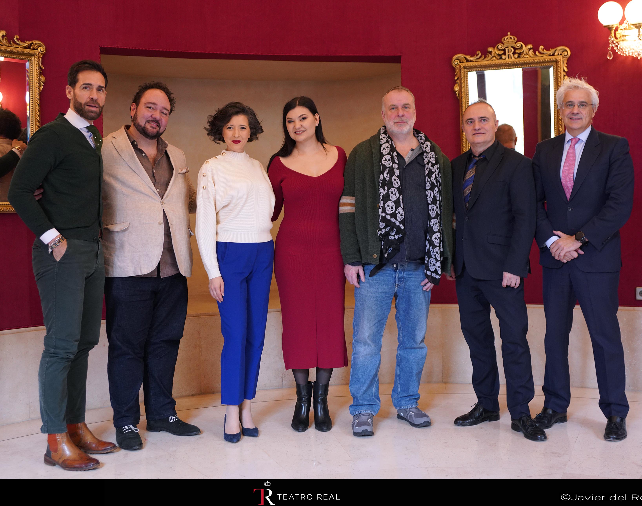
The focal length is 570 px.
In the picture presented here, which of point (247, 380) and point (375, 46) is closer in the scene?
point (247, 380)

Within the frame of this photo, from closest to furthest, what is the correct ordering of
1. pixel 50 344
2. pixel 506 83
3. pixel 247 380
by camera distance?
pixel 50 344
pixel 247 380
pixel 506 83

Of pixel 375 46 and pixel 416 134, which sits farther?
pixel 375 46

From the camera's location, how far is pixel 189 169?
6.37 meters

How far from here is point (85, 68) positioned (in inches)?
111

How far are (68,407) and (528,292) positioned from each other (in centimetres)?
323

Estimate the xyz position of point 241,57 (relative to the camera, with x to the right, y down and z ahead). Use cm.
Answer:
(-59, -144, 423)

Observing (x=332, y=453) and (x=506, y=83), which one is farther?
(x=506, y=83)

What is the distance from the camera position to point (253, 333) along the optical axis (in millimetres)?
3215

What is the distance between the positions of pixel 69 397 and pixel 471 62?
136 inches

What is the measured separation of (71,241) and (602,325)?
2802mm

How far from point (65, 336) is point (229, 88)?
14.4ft

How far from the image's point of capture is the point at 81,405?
9.82 ft

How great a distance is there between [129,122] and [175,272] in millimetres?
3761

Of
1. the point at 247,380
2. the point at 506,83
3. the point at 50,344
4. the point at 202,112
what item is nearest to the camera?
the point at 50,344

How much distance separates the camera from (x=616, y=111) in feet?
13.4

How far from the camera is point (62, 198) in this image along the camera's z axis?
2.75 m

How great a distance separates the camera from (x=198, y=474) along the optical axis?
271cm

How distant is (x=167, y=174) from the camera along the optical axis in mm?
3189

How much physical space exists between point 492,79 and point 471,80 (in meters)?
0.15

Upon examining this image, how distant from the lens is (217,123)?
3.16 metres

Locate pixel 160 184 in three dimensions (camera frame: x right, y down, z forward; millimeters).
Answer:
(-878, -374, 3137)

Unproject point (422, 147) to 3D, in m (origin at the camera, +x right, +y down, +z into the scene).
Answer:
(0.58, -0.60, 3.25)
